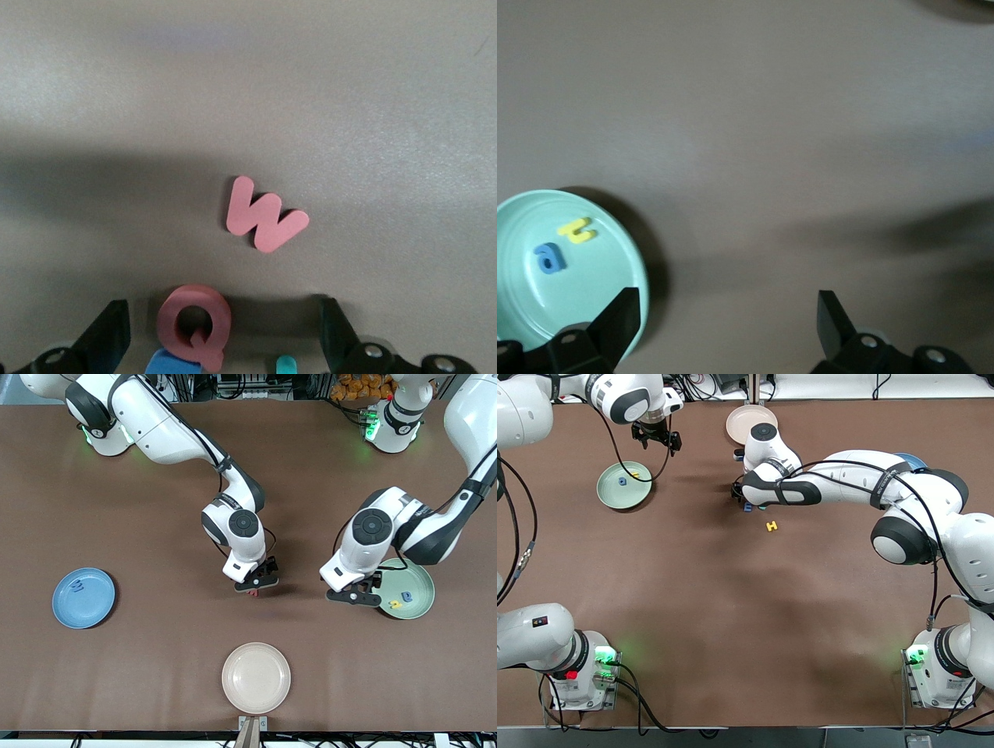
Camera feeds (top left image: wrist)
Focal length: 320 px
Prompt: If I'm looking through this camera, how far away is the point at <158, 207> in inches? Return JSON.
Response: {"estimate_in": 5.9}

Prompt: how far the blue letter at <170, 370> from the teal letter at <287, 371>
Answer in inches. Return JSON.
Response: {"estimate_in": 2.1}

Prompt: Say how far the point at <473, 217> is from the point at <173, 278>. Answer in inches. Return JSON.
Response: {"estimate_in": 5.4}

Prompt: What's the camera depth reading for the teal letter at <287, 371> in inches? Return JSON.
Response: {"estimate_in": 5.6}

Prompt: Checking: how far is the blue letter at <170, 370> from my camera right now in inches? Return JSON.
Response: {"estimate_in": 5.7}

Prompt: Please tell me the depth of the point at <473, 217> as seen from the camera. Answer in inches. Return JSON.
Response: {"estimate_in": 5.6}

